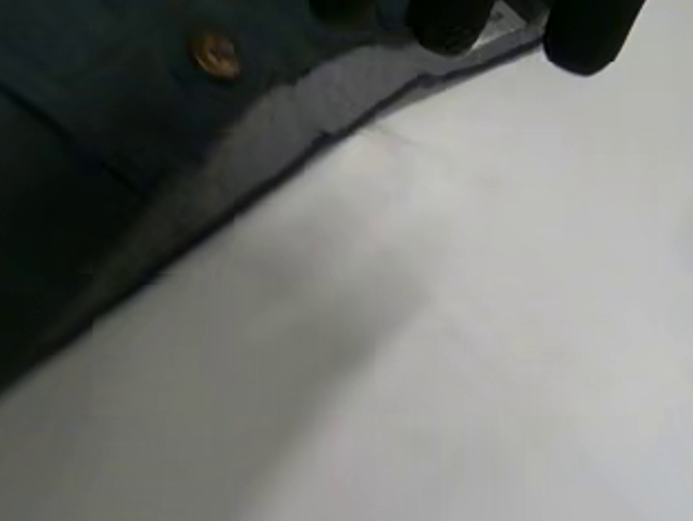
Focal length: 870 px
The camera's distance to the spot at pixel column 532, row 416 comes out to 0.258 m.
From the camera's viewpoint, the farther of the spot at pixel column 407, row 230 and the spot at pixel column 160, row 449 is the spot at pixel column 407, row 230.
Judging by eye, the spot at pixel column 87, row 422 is 0.180 m from the camera.
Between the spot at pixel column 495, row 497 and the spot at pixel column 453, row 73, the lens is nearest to the spot at pixel column 495, row 497.
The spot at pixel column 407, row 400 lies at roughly 0.235 m from the camera.
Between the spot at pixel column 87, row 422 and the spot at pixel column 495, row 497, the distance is 0.109 m.
